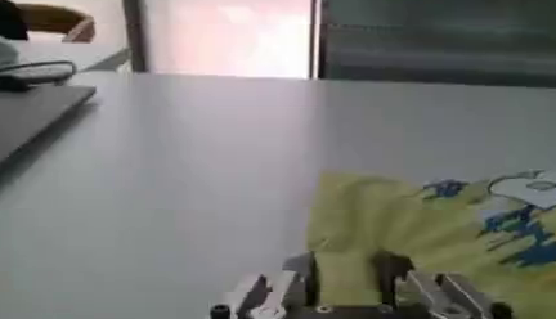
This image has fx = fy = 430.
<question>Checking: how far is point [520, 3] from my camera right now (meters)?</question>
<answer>1.349</answer>
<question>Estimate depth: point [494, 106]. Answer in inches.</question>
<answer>19.6</answer>
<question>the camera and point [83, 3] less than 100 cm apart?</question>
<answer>no</answer>
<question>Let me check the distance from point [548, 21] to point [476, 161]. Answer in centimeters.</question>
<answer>135.5</answer>
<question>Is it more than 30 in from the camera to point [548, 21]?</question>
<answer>yes</answer>
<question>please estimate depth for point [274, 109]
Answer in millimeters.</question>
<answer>473</answer>
